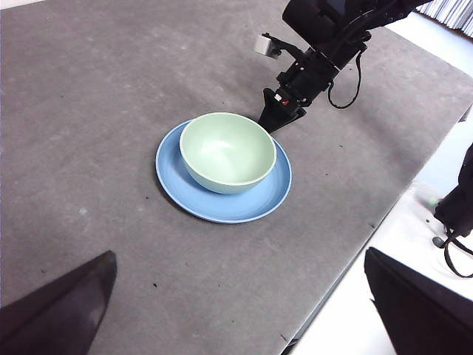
The vertical direction in the picture that takes the bowl at pixel (227, 151) to the plate at pixel (247, 206) is down.
Best lateral move for the gripper to line up with the bowl at pixel (227, 151): left.
